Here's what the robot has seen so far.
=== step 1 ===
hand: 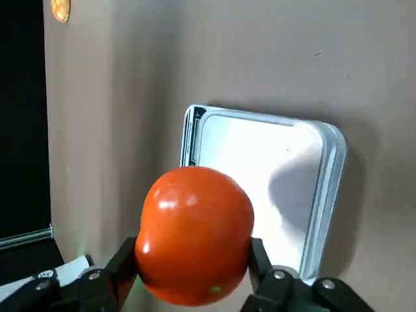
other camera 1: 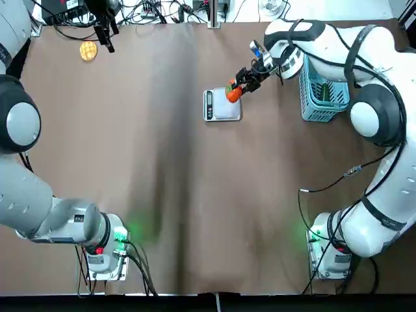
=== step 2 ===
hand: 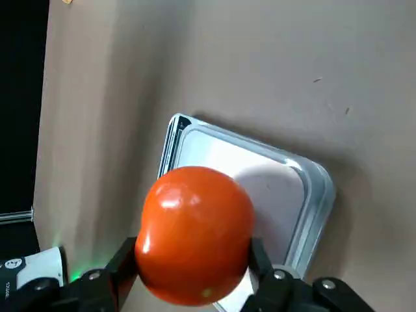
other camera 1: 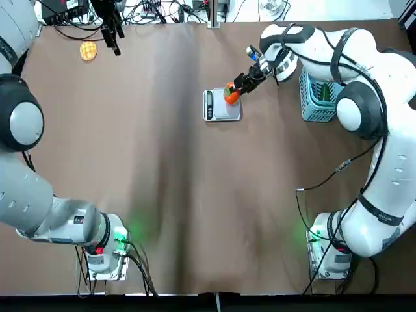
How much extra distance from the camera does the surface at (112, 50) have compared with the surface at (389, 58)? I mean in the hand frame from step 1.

36.2 cm

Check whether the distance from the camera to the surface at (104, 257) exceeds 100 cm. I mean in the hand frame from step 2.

no

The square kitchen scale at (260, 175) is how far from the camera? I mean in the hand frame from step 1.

22.4 cm

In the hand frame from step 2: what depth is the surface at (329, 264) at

18.0 cm

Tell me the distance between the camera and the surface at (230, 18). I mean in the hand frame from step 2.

26.0 cm

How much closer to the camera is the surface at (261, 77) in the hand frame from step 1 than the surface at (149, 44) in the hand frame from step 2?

12.6 cm

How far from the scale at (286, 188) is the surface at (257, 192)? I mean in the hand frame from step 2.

2.3 cm

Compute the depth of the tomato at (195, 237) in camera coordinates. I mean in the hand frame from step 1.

12.7 cm

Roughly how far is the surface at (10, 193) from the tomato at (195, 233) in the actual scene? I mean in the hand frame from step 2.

142.3 cm

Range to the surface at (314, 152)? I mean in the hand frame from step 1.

18.5 cm

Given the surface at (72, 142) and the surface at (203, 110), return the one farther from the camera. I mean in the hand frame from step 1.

the surface at (72, 142)

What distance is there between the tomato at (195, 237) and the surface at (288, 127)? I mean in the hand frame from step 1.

12.0 cm

